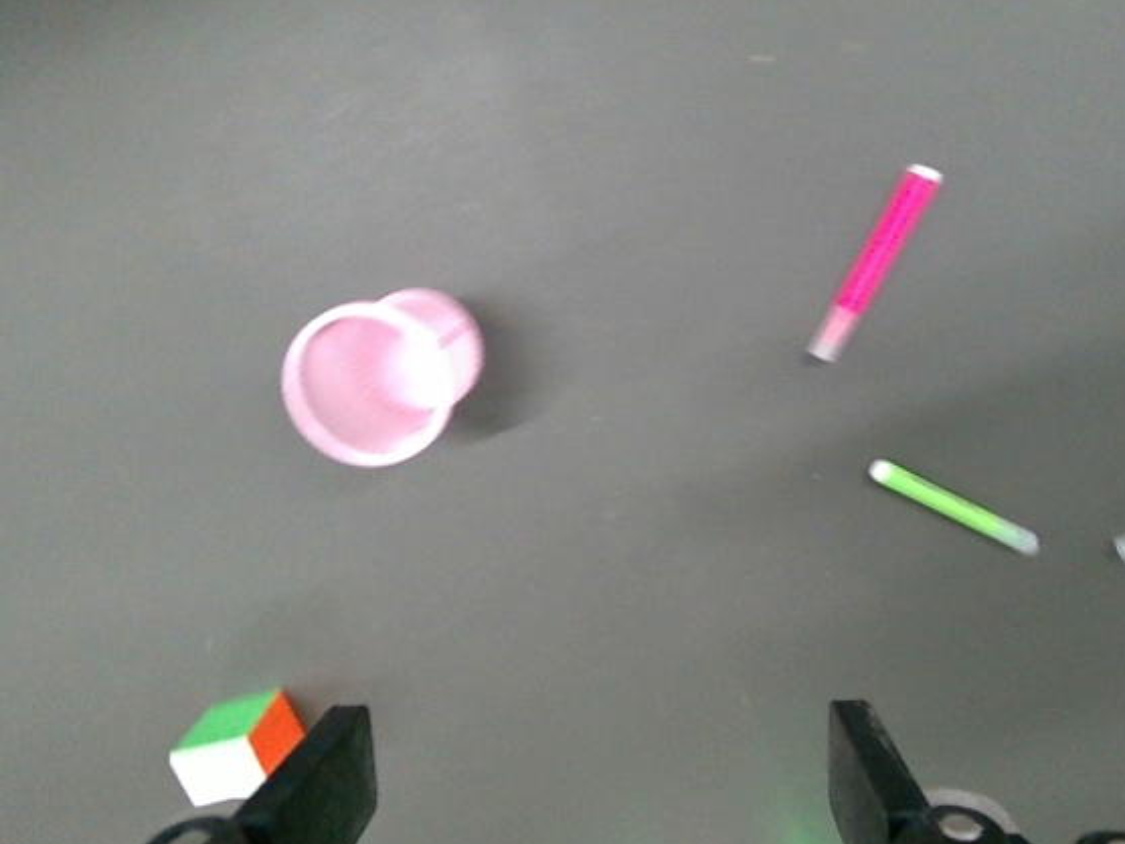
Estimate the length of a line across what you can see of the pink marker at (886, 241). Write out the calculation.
True size ≈ 13.3 cm
Opposite edges: (823, 358), (927, 169)
Size in pixels = √((927 - 823)² + (358 - 169)²) = 216 px
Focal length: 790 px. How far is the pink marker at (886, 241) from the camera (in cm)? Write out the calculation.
Distance from the camera = focal length · true size / size in pixels = 790 · 13.3 / 216 = 48.6 cm
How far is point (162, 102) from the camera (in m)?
0.472
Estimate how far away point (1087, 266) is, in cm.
50.6
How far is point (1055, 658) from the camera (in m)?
0.595
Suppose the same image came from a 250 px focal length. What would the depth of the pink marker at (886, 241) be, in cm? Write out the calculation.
Distance from the camera = focal length · true size / size in pixels = 250 · 13.3 / 216 = 15.4 cm
